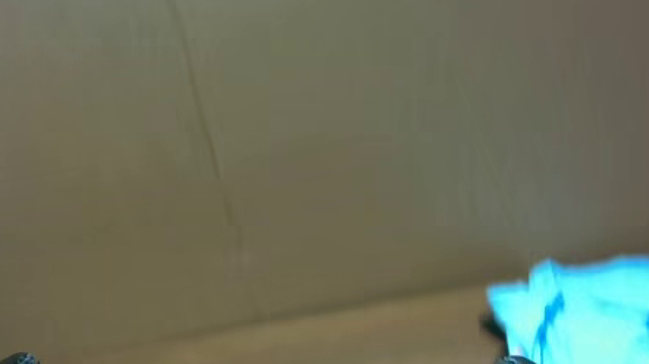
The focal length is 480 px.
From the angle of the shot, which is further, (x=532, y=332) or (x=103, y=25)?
(x=103, y=25)

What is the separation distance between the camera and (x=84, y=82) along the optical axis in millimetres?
554

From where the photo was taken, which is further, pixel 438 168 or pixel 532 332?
pixel 438 168

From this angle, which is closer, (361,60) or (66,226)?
(361,60)

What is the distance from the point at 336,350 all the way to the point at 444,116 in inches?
12.09

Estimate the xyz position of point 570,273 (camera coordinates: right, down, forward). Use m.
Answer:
(0.305, 0.116, 0.630)

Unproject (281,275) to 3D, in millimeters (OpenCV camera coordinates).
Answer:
(-61, 128, 649)

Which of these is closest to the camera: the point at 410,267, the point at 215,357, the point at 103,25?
the point at 103,25

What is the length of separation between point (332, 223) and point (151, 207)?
24.0cm

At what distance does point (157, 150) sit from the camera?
58.6cm

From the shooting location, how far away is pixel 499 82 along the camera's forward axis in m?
0.582

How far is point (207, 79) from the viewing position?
0.562 metres

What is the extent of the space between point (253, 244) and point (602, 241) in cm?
45.1

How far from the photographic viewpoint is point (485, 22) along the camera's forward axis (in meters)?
0.560

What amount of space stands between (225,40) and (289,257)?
0.289 meters

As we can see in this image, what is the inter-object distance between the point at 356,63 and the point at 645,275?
1.361ft

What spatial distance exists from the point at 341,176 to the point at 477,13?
23.7cm

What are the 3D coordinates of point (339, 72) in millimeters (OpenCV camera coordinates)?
(16, -127, 568)

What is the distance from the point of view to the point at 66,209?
604 mm

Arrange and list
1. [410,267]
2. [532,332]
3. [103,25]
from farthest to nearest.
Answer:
[410,267] > [103,25] > [532,332]

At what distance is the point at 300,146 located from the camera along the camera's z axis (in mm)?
593

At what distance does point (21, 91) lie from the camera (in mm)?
553

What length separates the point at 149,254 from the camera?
2.071ft
